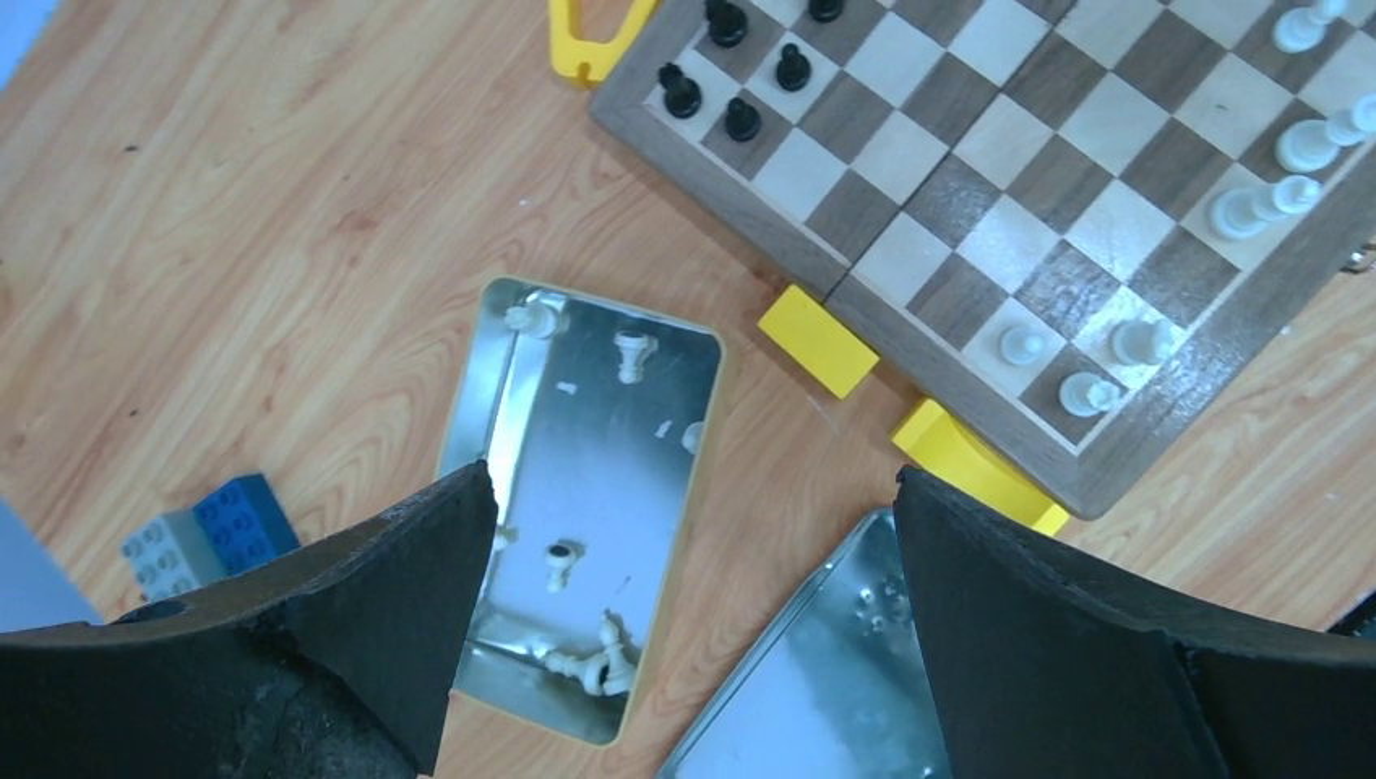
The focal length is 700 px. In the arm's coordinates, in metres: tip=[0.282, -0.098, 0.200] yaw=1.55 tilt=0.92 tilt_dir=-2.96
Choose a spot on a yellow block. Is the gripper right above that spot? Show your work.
Yellow block: pixel (833, 356)
Where the gripper would land: (792, 437)
Error right in the picture ~ 0.020 m
Error up in the picture ~ 0.037 m
Picture right, in the arm's axes = (cos(yaw), sin(yaw)) = (cos(1.55), sin(1.55)) = (0.021, 1.000)
Picture up, in the arm's axes = (-sin(yaw), cos(yaw)) = (-1.000, 0.021)
Move = error right * picture right + error up * picture up = 0.020 * (0.021, 1.000) + 0.037 * (-1.000, 0.021) = (-0.037, 0.021) m
Target = tip + move = (0.282, -0.098) + (-0.037, 0.021) = (0.245, -0.077) m
Distance to move = sqrt((-0.037)**2 + 0.021**2) = 0.043 m
Lined up (within 0.02 m)? 0.043 >= 0.02, so no
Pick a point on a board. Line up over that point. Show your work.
Board: pixel (977, 185)
Where the gripper would land: (792, 437)
Error right in the picture ~ 0.079 m
Error up in the picture ~ 0.108 m
Picture right, in the arm's axes = (cos(yaw), sin(yaw)) = (cos(1.55), sin(1.55)) = (0.021, 1.000)
Picture up, in the arm's axes = (-sin(yaw), cos(yaw)) = (-1.000, 0.021)
Move = error right * picture right + error up * picture up = 0.079 * (0.021, 1.000) + 0.108 * (-1.000, 0.021) = (-0.106, 0.081) m
Target = tip + move = (0.282, -0.098) + (-0.106, 0.081) = (0.176, -0.017) m
Distance to move = sqrt((-0.106)**2 + 0.081**2) = 0.133 m
Already lined up (within 0.02 m)? 0.133 >= 0.02, so no
